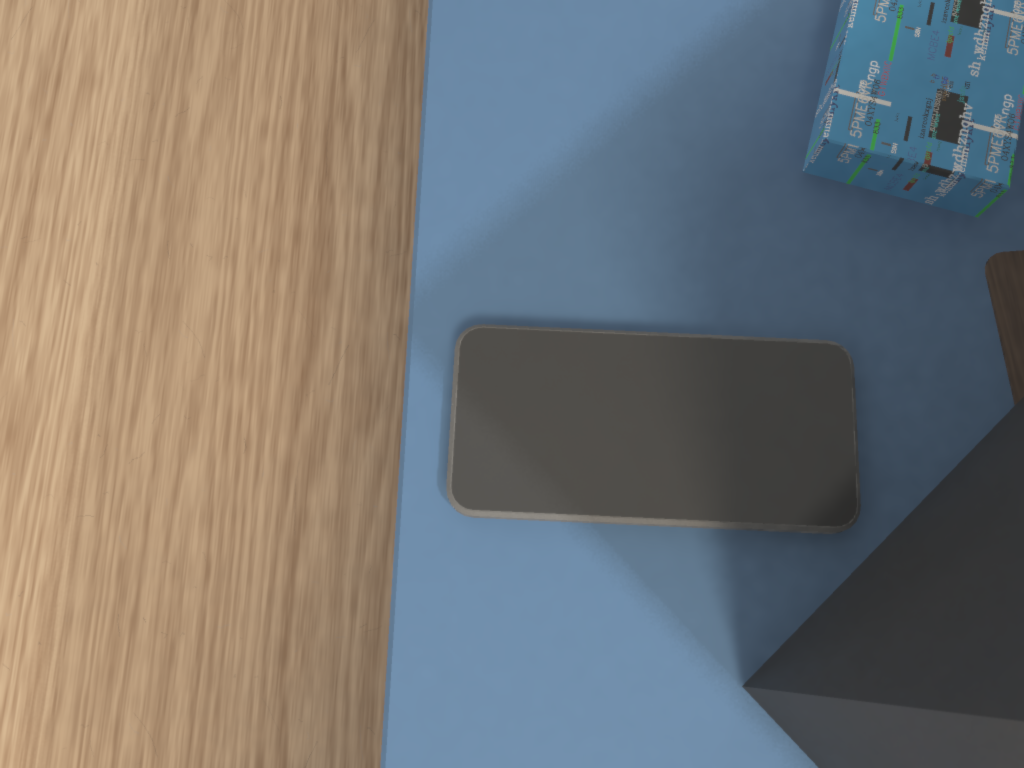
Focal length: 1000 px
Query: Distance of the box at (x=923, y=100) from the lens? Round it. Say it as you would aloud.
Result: thirty-nine centimetres
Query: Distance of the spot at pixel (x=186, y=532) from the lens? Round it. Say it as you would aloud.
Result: one hundred one centimetres
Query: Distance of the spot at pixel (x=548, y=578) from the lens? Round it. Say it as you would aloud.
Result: thirty-seven centimetres
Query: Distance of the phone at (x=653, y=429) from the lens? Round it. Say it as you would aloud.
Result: thirty-eight centimetres
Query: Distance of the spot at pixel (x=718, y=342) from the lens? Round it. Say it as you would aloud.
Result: thirty-nine centimetres
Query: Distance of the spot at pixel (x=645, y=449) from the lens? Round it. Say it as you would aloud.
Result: thirty-eight centimetres
